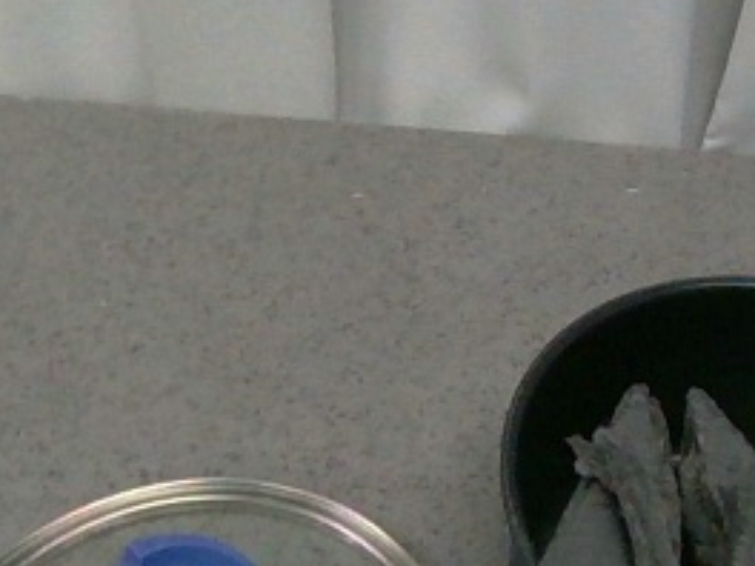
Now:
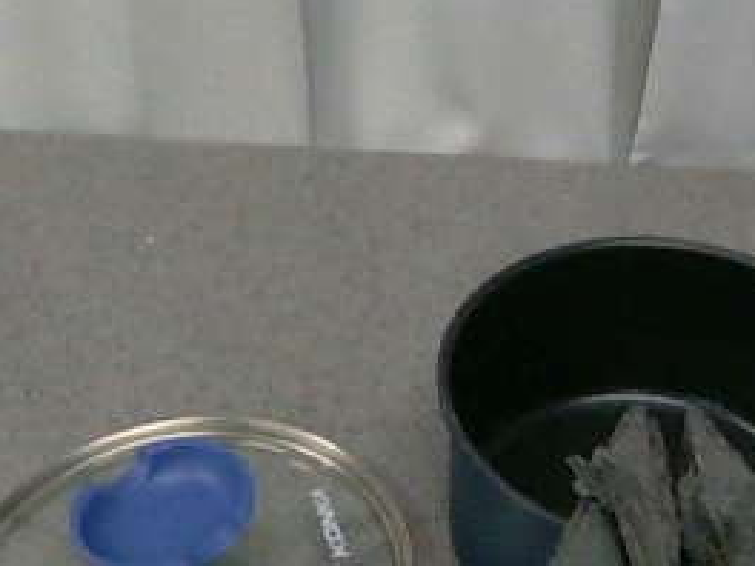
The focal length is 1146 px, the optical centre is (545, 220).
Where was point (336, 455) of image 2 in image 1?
[367, 532]
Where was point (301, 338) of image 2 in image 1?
[325, 368]
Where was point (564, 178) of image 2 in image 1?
[628, 168]
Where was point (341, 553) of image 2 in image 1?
out of view
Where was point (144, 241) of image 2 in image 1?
[143, 238]
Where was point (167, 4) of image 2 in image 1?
out of view
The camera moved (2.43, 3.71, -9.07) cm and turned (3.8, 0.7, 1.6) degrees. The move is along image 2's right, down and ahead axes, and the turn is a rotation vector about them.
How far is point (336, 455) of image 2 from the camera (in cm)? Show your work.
In image 1: (367, 532)
Lens distortion: small
Corrected for the turn = (367, 532) rotated by (-3.8, -0.7, -1.6) degrees = (359, 621)
Parallax in y = 621 - 455 = 166 px
Pixels from centre = 621 - 220 = 401 px
Depth = (focal length * move down - pixels from centre * move ahead) / parallax = (1146 * 3.71 - 401 * (-9.07)) / 166 = (4251.66 - (-3637.07)) / 166 = 7888.73 / 166 = 47.5 cm
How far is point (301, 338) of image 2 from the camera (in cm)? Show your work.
In image 1: (325, 368)
Lens distortion: small
Corrected for the turn = (325, 368) rotated by (-3.8, -0.7, -1.6) degrees = (313, 453)
Parallax in y = 453 - 338 = 115 px
Pixels from centre = 453 - 220 = 233 px
Depth = (focal length * move down - pixels from centre * move ahead) / parallax = (1146 * 3.71 - 233 * (-9.07)) / 115 = (4251.66 - (-2113.31)) / 115 = 6364.97 / 115 = 55.3 cm
